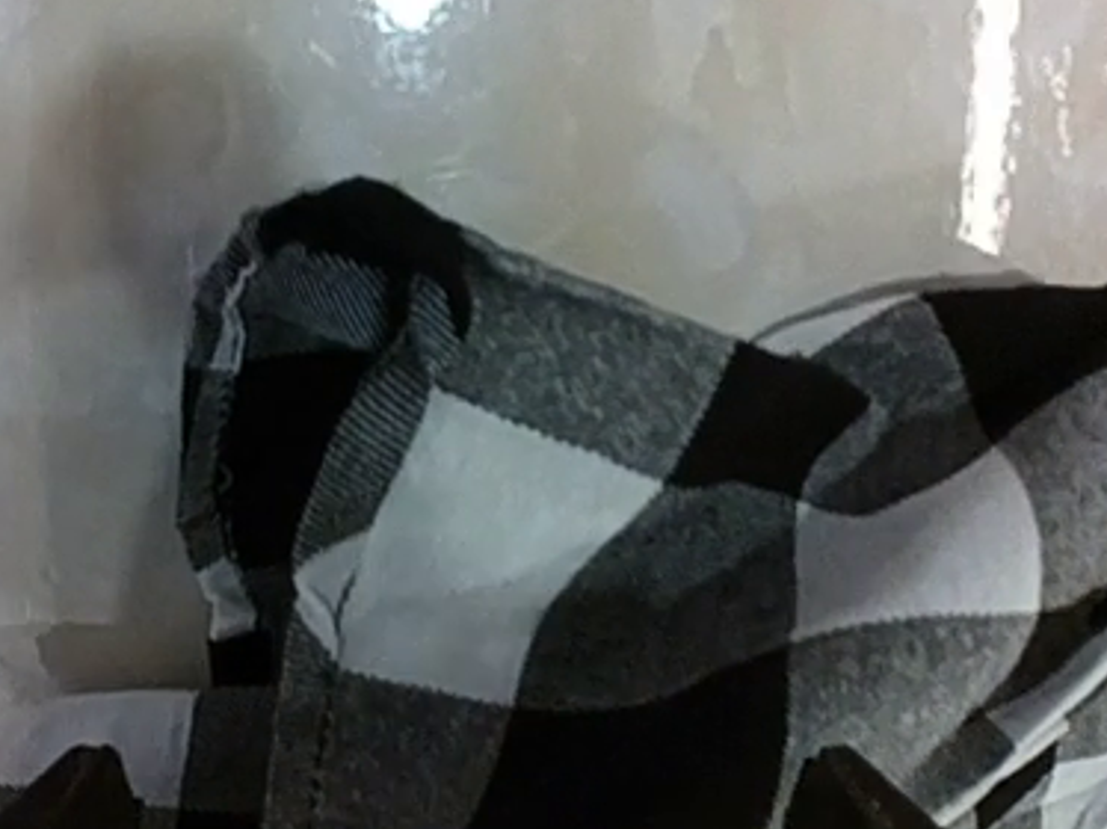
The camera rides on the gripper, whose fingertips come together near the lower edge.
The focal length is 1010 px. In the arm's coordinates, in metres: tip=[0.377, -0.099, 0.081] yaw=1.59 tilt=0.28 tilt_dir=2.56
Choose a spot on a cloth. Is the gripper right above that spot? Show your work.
Cloth: pixel (560, 558)
Going straight down, the gripper lands at: (410, 611)
Offset right in the picture ~ 0.022 m
Offset up in the picture ~ 0.005 m
Picture right, in the arm's axes = (cos(yaw), sin(yaw)) = (cos(1.59), sin(1.59)) = (-0.019, 1.000)
Picture up, in the arm's axes = (-sin(yaw), cos(yaw)) = (-1.000, -0.019)
Move = offset right * picture right + offset up * picture up = 0.022 * (-0.019, 1.000) + 0.005 * (-1.000, -0.019) = (-0.005, 0.022) m
New position = tip + move = (0.377, -0.099) + (-0.005, 0.022) = (0.372, -0.077) m
Length of the move = sqrt((-0.005)**2 + 0.022**2) = 0.023 m
Lined up (within 0.02 m)? 0.023 >= 0.02, so no
